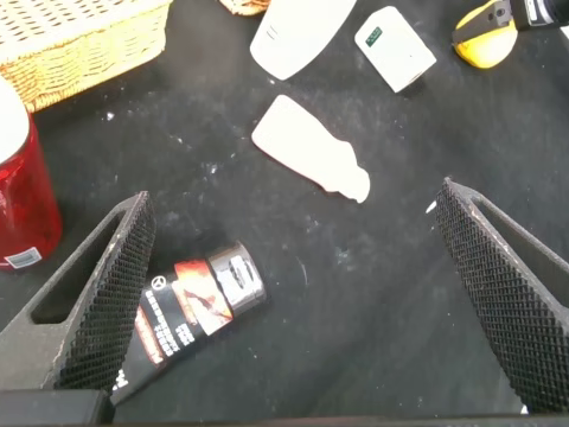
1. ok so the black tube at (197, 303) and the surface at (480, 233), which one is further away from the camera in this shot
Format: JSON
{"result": "black tube at (197, 303)"}
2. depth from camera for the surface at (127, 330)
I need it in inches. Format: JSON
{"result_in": 3.7}
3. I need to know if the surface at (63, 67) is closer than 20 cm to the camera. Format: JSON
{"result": false}
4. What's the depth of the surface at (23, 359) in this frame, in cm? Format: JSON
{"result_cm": 6.3}
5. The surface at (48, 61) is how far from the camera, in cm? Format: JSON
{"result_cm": 24.3}
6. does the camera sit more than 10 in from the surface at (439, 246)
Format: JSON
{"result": true}
